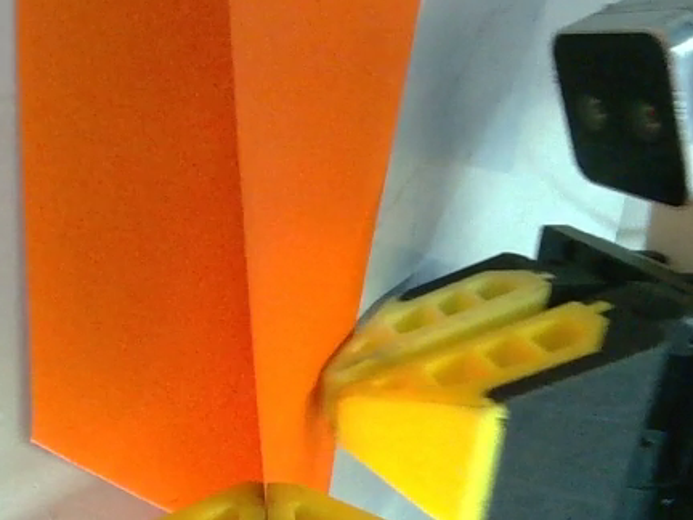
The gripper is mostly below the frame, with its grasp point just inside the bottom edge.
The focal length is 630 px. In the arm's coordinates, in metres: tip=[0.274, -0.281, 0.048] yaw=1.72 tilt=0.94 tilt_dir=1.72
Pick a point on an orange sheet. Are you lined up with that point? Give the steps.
Orange sheet: at (215, 45)
Where the gripper would land if lowered straight down: (177, 467)
Gap right in the image ≈ 0.017 m
Gap up in the image ≈ 0.064 m
Image right, in the arm's axes = (cos(yaw), sin(yaw)) = (cos(1.72), sin(1.72)) = (-0.149, 0.989)
Image up, in the arm's axes = (-sin(yaw), cos(yaw)) = (-0.989, -0.149)
Move = gap right × image right + gap up × image up = 0.017 × (-0.149, 0.989) + 0.064 × (-0.989, -0.149) = (-0.066, 0.007) m
New position = tip + move = (0.274, -0.281) + (-0.066, 0.007) = (0.208, -0.274) m
Distance to move = √((-0.066)² + 0.007²) = 0.066 m
Lined up (within 0.02 m)? 0.066 ≥ 0.02, so no
